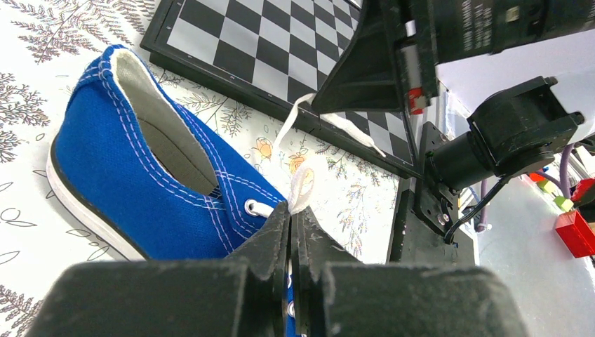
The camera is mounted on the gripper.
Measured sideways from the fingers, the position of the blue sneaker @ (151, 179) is 63mm to the left.
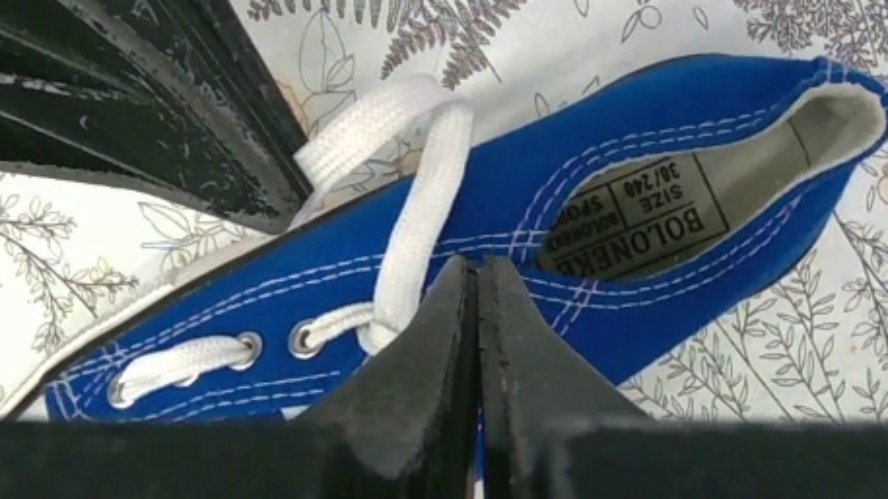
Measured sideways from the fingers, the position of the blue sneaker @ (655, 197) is 46mm to the right.
